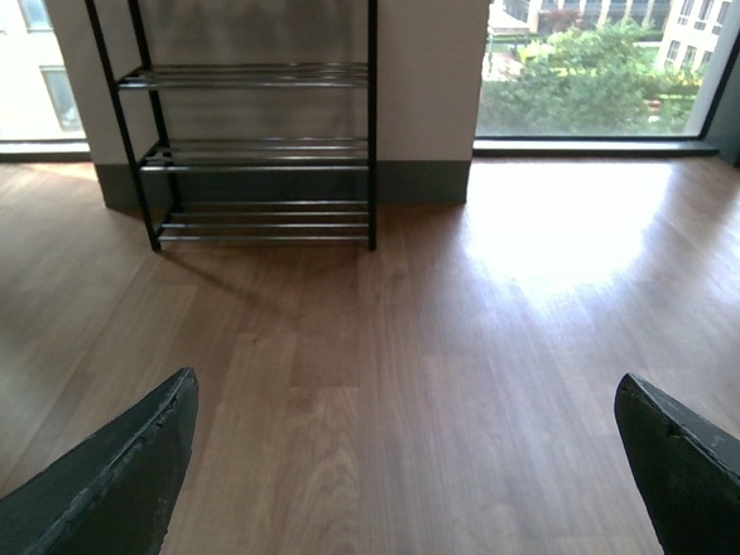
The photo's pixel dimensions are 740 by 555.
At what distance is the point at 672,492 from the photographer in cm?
8.2

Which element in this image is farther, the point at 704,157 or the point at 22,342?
the point at 704,157

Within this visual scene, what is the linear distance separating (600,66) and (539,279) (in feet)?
2.61

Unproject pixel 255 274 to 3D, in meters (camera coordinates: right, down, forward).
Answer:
(-0.235, -0.007, 1.033)

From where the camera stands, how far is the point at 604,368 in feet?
2.67

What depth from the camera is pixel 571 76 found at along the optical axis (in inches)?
56.77

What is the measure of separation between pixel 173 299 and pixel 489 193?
841mm

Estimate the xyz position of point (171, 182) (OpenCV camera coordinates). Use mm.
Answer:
(-477, -229, 1197)

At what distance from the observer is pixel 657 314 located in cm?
92.6

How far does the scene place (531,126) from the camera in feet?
4.99

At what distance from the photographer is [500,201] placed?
1.31 metres

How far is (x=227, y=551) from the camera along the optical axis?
0.57 m

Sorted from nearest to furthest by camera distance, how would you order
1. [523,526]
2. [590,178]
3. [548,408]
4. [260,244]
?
[523,526]
[548,408]
[260,244]
[590,178]

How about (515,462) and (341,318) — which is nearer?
(515,462)

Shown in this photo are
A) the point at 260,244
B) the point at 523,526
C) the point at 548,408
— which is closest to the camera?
the point at 523,526

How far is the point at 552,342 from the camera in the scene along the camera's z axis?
86.7 centimetres

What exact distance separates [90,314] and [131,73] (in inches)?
19.70

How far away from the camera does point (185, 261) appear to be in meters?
1.07

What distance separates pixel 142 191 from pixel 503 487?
0.93 meters

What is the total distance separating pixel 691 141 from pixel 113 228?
5.510 feet

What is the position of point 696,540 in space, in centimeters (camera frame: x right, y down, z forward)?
(5.1, 4.1, 7.8)

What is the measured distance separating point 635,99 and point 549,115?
0.25m
